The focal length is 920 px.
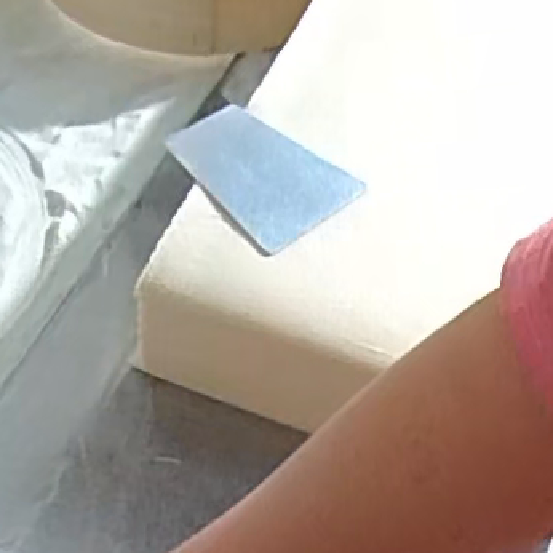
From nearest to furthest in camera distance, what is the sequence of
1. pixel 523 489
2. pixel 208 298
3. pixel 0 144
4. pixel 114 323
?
1. pixel 523 489
2. pixel 208 298
3. pixel 114 323
4. pixel 0 144

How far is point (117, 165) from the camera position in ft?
2.265

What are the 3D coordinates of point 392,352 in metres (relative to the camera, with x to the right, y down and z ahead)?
(0.062, 0.040, 0.493)

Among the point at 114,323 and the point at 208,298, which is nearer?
the point at 208,298

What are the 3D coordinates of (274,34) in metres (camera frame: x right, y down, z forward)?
(-0.002, -0.209, 0.782)

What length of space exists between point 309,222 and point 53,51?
34.3cm

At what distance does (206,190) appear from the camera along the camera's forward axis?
540mm

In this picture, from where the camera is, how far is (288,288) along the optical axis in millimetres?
510

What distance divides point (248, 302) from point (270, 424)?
8.7 cm

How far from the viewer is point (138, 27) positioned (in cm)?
74.3

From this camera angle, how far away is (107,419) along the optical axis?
0.530 meters

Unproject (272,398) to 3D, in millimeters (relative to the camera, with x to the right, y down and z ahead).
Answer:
(-2, 69, 529)

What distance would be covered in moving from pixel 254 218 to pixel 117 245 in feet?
0.404

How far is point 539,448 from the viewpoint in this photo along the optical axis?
0.304 metres

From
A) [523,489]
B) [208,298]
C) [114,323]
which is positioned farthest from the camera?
[114,323]

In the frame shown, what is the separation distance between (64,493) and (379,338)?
0.611ft

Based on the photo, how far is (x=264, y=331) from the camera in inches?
19.47

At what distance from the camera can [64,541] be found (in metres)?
0.480

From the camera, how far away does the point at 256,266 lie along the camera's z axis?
513 millimetres

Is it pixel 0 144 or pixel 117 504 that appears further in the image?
pixel 0 144

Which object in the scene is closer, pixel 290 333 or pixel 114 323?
pixel 290 333

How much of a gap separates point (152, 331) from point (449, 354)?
0.225 m

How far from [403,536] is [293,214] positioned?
0.842ft
